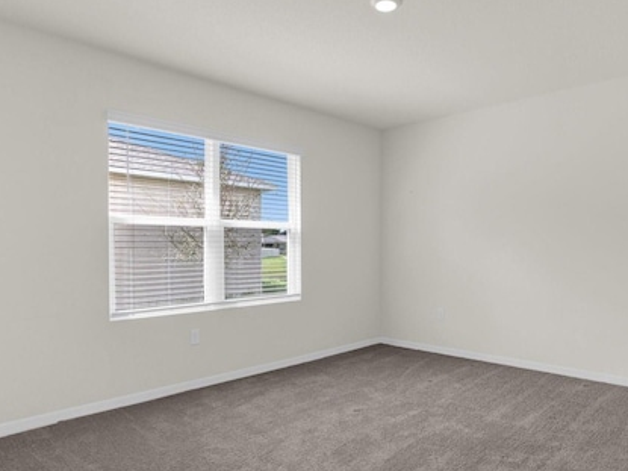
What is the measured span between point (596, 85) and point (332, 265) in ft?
9.91

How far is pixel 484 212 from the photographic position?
474 cm

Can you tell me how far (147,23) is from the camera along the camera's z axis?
3.18m

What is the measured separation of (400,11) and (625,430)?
295cm

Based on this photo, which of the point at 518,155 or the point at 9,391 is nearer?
the point at 9,391

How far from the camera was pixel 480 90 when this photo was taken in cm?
423

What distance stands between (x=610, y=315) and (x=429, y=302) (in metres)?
1.86

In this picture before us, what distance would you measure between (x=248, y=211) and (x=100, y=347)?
5.41 feet

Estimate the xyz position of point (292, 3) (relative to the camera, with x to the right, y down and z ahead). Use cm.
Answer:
(-11, -134, 284)

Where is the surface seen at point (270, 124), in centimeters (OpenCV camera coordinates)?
(-39, -104, 464)

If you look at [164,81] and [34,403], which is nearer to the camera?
[34,403]

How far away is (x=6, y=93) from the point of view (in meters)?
3.25

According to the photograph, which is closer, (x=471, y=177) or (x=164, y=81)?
(x=164, y=81)

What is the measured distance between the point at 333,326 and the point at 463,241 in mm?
1648

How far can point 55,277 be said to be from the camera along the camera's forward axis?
3411mm

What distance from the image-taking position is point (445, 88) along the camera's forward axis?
421 cm

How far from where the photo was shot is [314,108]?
4.94m

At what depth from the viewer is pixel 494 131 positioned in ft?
15.3

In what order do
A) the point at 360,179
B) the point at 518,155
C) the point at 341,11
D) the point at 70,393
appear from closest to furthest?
the point at 341,11, the point at 70,393, the point at 518,155, the point at 360,179

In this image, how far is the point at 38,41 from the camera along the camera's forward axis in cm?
337

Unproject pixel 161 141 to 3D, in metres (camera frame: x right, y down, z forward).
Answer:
(-1.18, -0.74, 3.98)

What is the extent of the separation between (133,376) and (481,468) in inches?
101

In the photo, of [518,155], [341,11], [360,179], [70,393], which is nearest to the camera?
[341,11]
